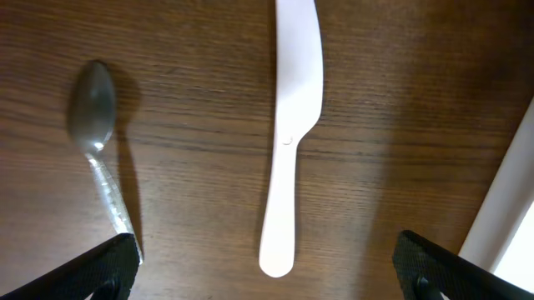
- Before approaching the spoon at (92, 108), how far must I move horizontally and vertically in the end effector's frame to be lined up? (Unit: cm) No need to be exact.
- Shift 9 centimeters left and 3 centimeters up.
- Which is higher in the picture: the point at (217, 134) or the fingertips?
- In the picture, the point at (217, 134) appears higher than the fingertips.
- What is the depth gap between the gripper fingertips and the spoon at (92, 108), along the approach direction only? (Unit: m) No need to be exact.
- Still 0.06 meters.
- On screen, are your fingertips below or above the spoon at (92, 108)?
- In the picture, the fingertips are below the spoon at (92, 108).
